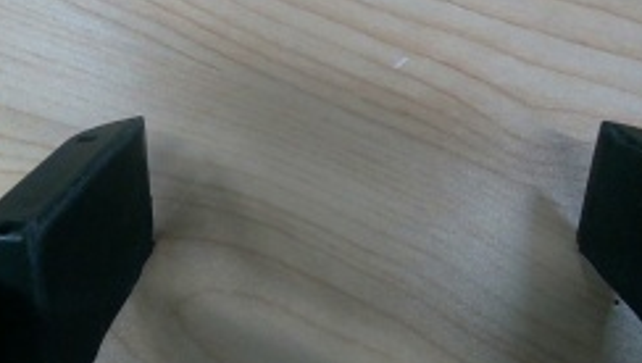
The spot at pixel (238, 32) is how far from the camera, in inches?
4.7in
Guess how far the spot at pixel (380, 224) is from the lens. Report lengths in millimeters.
104mm
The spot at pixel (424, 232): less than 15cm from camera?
Yes
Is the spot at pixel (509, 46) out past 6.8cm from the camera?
Yes
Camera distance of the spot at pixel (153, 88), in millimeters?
115mm
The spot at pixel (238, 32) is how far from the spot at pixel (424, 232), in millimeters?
57mm
